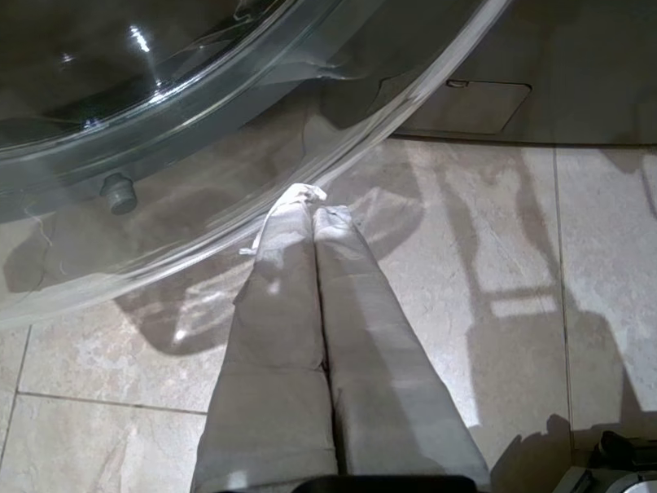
Prompt: Which is farther from the spot the photo was taken from, the point at (x=394, y=184) or the point at (x=109, y=391)?
Response: the point at (x=394, y=184)

Prompt: Say how far the point at (x=582, y=331) is from the point at (x=621, y=130).
Response: 25.8 cm

Prompt: Which is the far one, the point at (x=621, y=130) or the point at (x=641, y=81)?
Response: the point at (x=621, y=130)

Prompt: Distance from the point at (x=394, y=184) to the point at (x=109, y=391)?
Response: 45.8 cm

